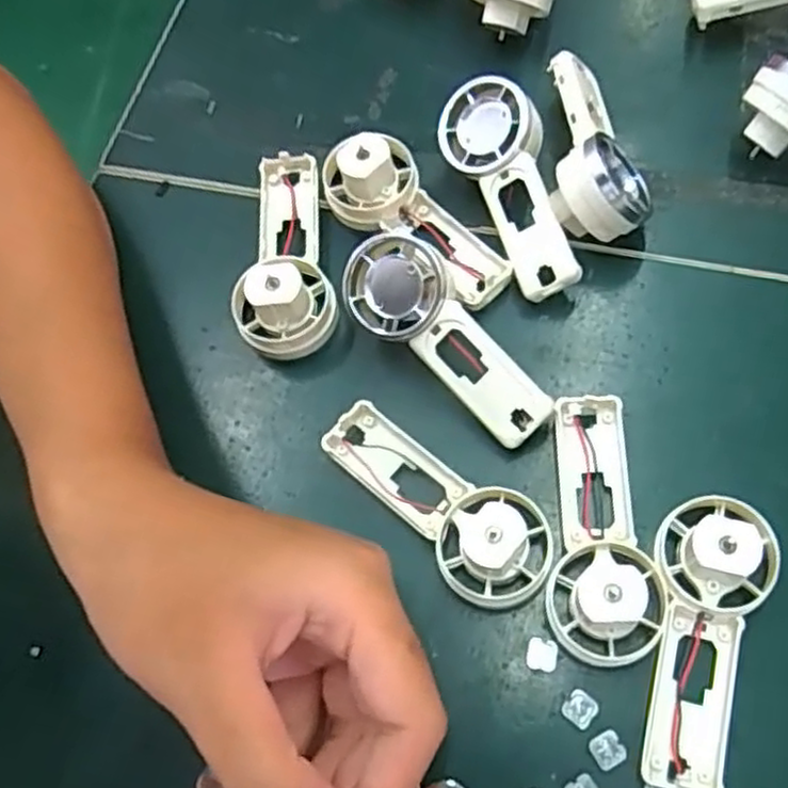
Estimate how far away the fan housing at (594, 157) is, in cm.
32.4
